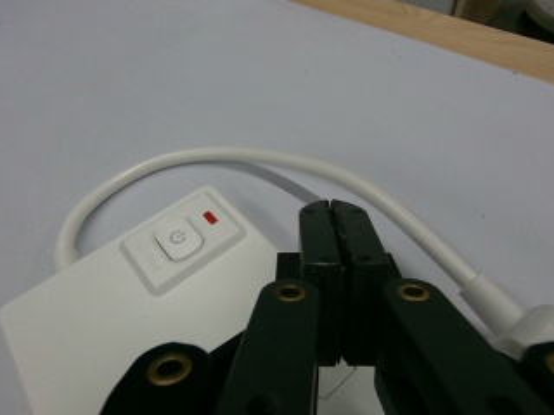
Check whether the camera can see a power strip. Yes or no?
yes
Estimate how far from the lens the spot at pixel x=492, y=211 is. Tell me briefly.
Along the camera's viewing axis, the spot at pixel x=492, y=211 is 16.6 centimetres out.
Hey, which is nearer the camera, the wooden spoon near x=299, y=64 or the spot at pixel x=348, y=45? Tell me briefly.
I can't find the wooden spoon in this picture.
